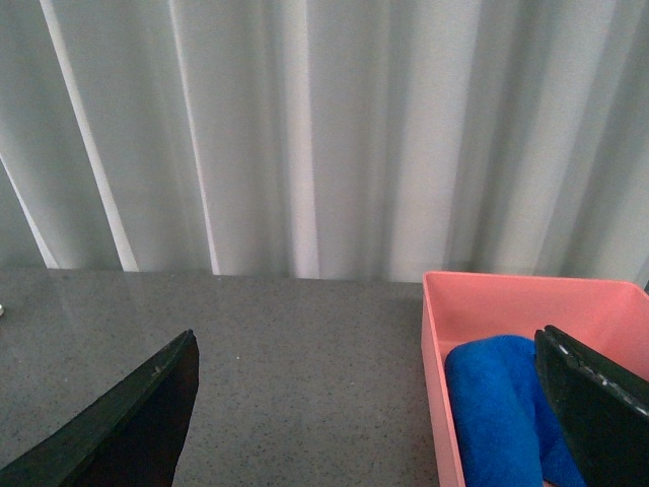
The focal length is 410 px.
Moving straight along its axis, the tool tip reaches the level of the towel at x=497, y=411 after 0.14 meters.
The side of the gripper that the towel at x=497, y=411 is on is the right.
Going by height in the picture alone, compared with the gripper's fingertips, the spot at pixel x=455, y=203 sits higher.
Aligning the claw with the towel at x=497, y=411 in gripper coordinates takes 0.13 meters right and 0.21 meters down.
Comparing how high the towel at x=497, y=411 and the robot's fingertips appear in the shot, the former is lower.
